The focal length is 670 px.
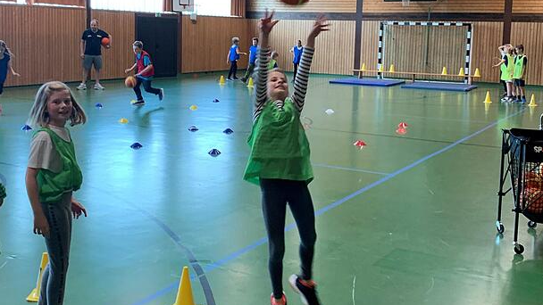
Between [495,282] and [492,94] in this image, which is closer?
[495,282]

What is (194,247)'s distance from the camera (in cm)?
611

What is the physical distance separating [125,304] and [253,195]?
11.3 feet

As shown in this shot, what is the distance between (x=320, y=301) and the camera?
15.8ft

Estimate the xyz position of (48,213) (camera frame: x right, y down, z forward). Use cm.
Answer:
(-132, 36, 396)

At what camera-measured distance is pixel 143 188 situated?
8318 mm

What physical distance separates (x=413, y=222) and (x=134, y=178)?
378 cm

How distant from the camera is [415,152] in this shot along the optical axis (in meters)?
11.2

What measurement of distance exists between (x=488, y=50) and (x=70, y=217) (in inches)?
1003

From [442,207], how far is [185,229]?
3.02 metres

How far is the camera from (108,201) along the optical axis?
7650mm

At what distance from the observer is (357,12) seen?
97.7ft

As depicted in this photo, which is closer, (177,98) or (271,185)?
(271,185)

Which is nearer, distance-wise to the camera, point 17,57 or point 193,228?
point 193,228

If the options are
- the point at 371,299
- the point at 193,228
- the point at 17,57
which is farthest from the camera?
the point at 17,57

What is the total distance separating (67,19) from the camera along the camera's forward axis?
2279 centimetres

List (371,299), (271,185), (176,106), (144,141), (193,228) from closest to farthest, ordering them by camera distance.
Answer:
(271,185), (371,299), (193,228), (144,141), (176,106)

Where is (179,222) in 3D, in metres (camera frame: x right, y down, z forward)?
(-0.94, 0.72, 6.90)

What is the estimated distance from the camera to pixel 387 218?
724cm

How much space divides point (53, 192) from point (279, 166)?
135 cm

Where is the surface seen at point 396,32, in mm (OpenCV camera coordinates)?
(5349, -5156, 28710)

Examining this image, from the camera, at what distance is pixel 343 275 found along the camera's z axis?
5.48 meters

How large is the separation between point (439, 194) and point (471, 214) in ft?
2.94
